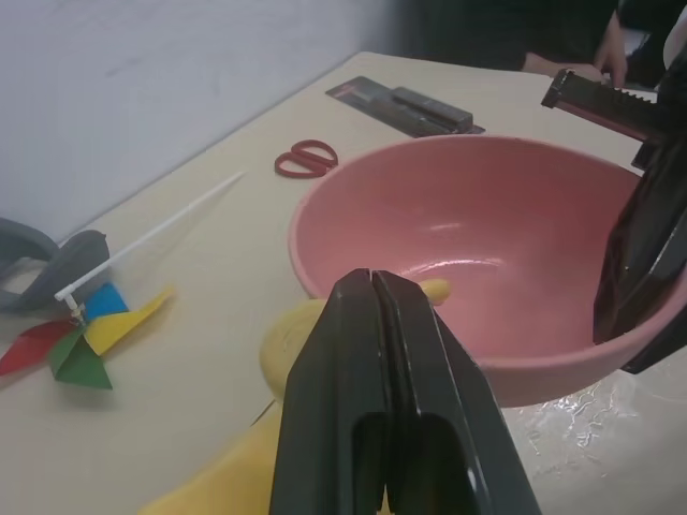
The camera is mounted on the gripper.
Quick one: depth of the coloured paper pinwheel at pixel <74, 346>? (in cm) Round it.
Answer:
40cm.
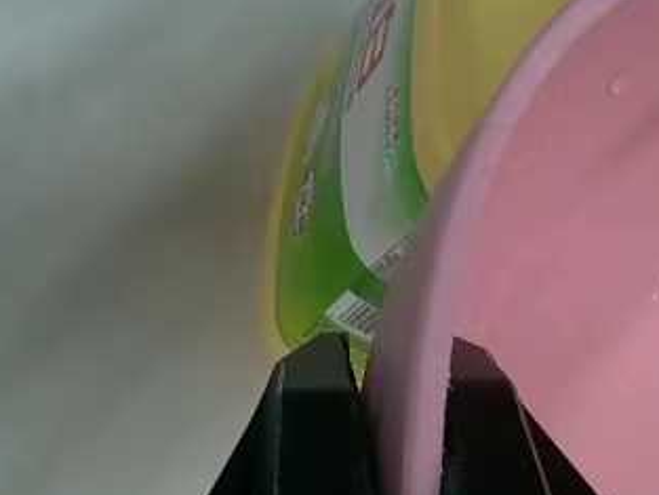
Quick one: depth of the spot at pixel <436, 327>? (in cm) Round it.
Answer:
7cm.
